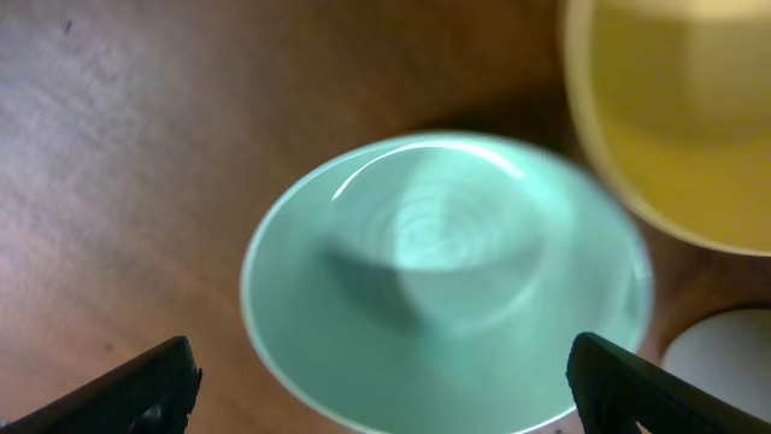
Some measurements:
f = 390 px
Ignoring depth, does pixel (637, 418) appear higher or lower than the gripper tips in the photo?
lower
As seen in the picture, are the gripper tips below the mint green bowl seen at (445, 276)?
yes
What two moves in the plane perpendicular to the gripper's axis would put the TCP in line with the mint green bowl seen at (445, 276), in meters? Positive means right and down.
+0.025, +0.024
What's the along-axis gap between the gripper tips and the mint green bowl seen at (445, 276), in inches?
2.7
